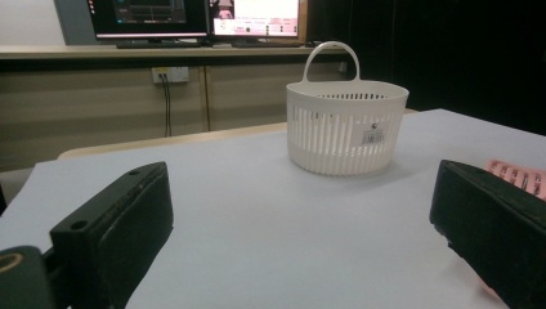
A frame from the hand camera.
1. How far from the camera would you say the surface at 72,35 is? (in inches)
Approx. 137.0 inches
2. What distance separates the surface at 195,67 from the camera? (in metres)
Approx. 1.411 metres
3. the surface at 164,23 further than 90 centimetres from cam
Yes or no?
Yes
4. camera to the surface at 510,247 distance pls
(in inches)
Approx. 2.4 inches
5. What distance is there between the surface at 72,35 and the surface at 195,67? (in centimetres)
Approx. 315.3 centimetres
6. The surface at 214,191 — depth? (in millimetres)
Approx. 317 millimetres
